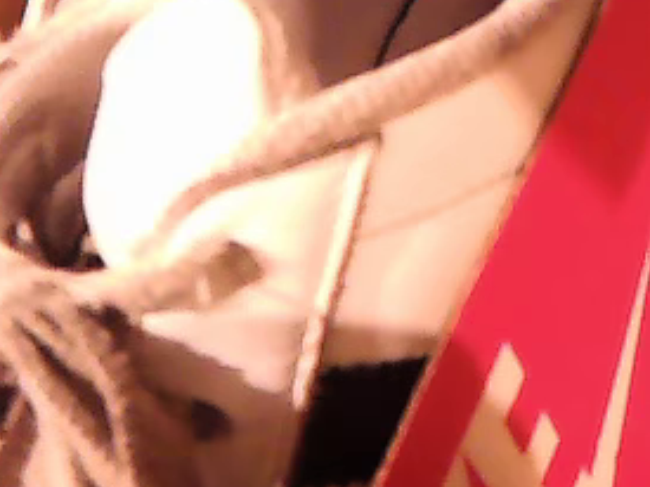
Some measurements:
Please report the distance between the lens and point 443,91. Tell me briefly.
The camera sees point 443,91 at a depth of 104mm.
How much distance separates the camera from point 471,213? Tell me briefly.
The estimated depth of point 471,213 from the camera is 107mm.
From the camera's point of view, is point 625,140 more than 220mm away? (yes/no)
No
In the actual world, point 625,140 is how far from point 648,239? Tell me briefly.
The segment joining point 625,140 and point 648,239 has a length of 16mm.
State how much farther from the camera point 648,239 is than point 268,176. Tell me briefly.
Along the optical axis, point 648,239 is offset behind point 268,176 by 26mm.
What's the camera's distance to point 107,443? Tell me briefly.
From the viewpoint of this photo, point 107,443 is 103mm away.
